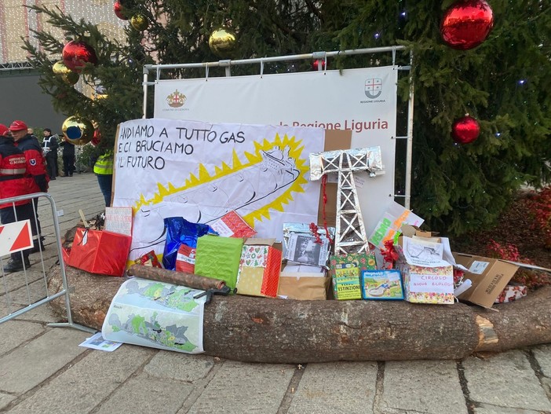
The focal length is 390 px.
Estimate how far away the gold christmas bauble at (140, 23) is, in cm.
553.9
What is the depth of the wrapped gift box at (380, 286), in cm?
309.0
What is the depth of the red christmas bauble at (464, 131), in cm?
356.2
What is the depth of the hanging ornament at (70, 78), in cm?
510.5
